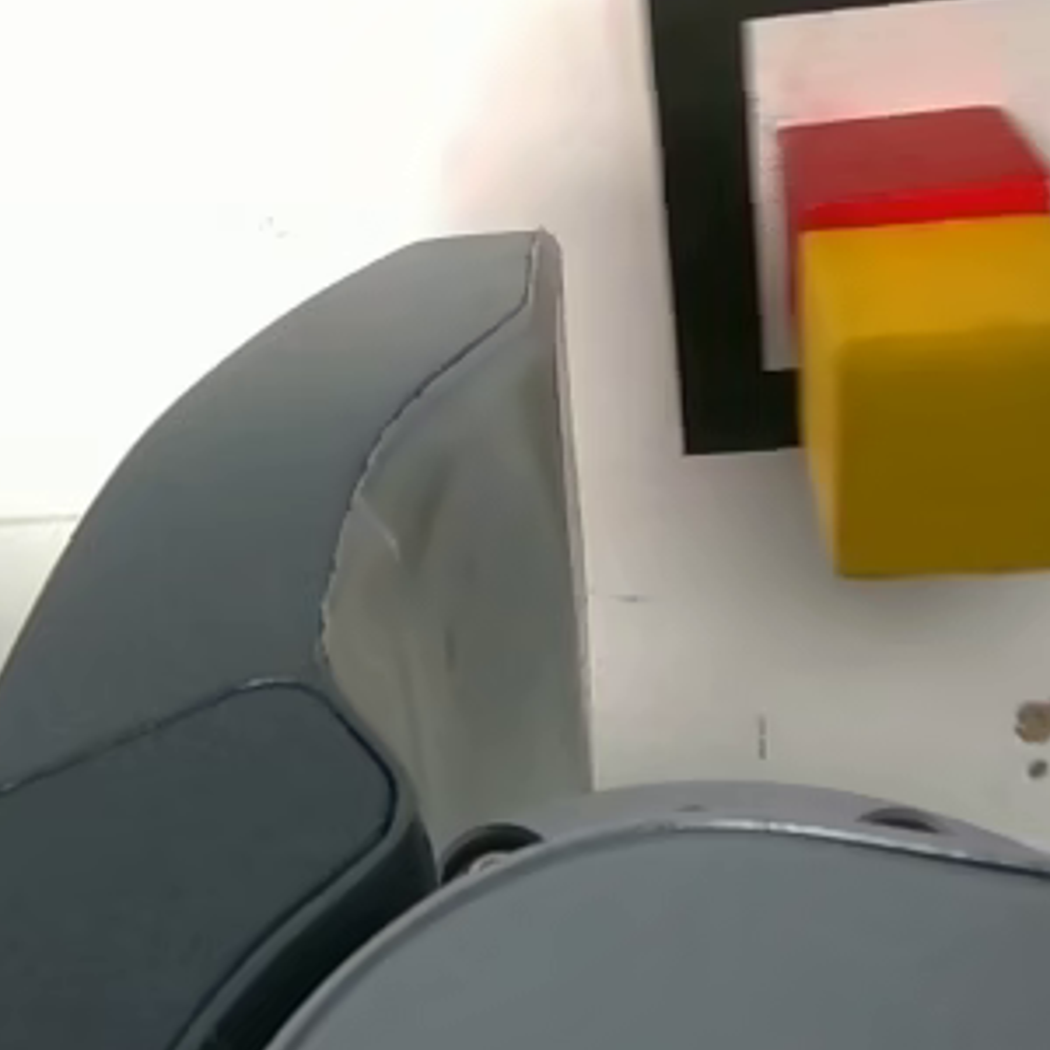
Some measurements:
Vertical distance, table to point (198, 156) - 0.0 inches
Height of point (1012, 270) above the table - 2.5 inches
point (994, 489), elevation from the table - 3.1 inches
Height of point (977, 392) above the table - 3.2 inches
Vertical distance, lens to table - 9.8 inches
